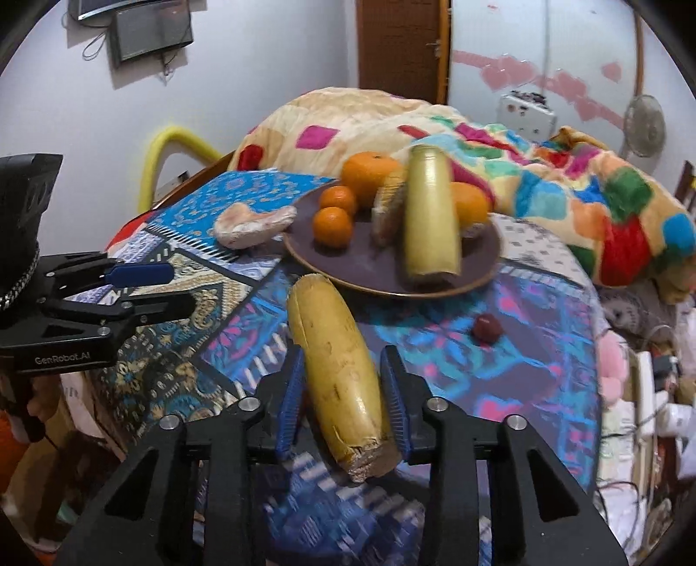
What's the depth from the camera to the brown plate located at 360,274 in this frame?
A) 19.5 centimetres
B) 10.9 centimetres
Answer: A
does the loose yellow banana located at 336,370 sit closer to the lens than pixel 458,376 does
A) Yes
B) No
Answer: A
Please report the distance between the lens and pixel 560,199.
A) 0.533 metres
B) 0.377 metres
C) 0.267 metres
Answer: B
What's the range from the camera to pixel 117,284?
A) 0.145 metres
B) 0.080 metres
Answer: A
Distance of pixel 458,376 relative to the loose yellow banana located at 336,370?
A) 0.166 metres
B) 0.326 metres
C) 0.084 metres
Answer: C
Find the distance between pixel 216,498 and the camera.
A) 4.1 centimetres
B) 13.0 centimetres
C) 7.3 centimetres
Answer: A
